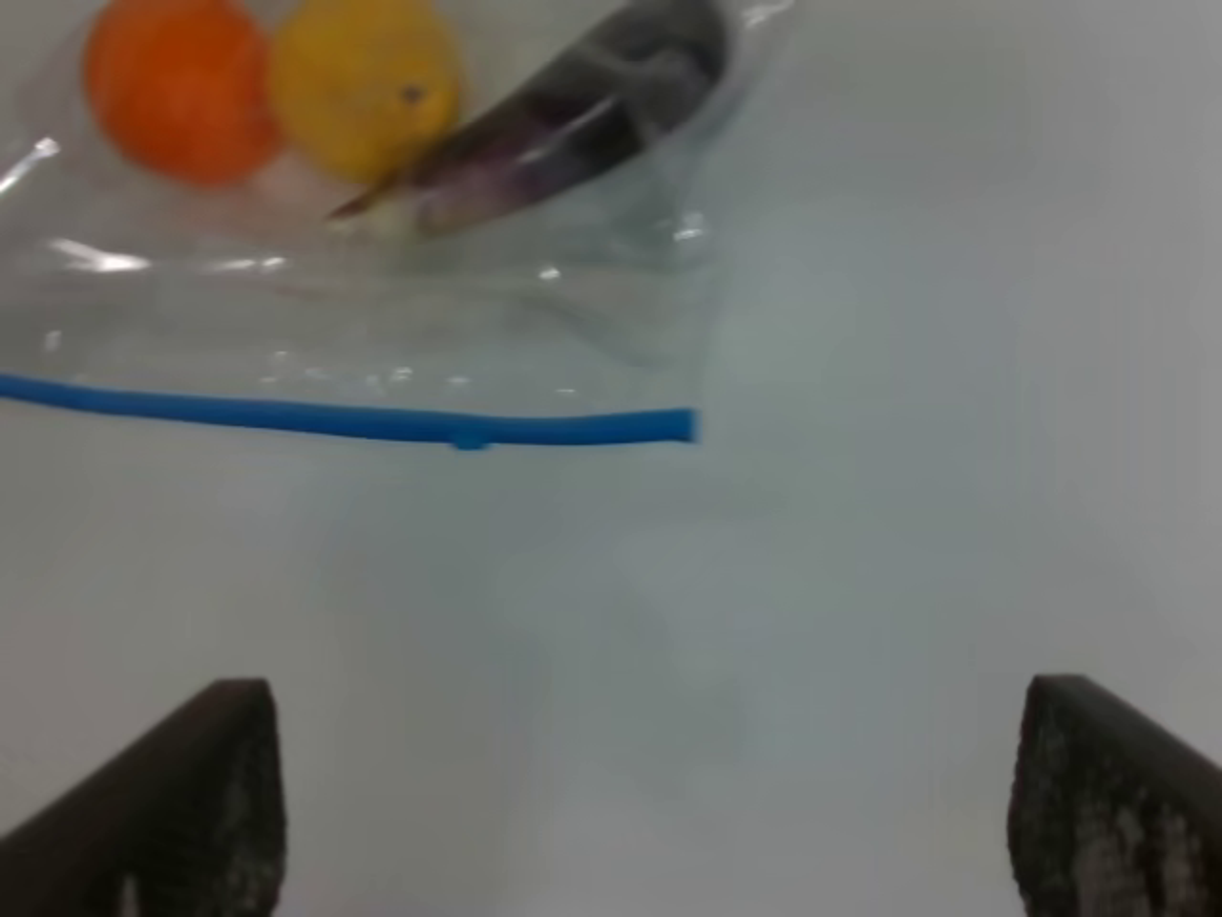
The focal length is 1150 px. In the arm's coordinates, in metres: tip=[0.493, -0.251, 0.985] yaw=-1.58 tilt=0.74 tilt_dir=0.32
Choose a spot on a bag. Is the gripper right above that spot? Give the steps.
Bag: at (382, 308)
Spot straight below the gripper: (859, 803)
Gap right in the picture ≈ -0.181 m
Gap up in the picture ≈ 0.197 m
Picture right, in the arm's axes = (cos(yaw), sin(yaw)) = (cos(-1.58), sin(-1.58)) = (-0.009, -1.000)
Picture up, in the arm's axes = (-sin(yaw), cos(yaw)) = (1.000, -0.009)
Move = gap right × picture right + gap up × picture up = -0.181 × (-0.009, -1.000) + 0.197 × (1.000, -0.009) = (0.199, 0.179) m
New position = tip + move = (0.493, -0.251) + (0.199, 0.179) = (0.692, -0.072) m
Distance to move = √(0.199² + 0.179²) = 0.268 m
Lined up (within 0.02 m)? 0.268 ≥ 0.02, so no
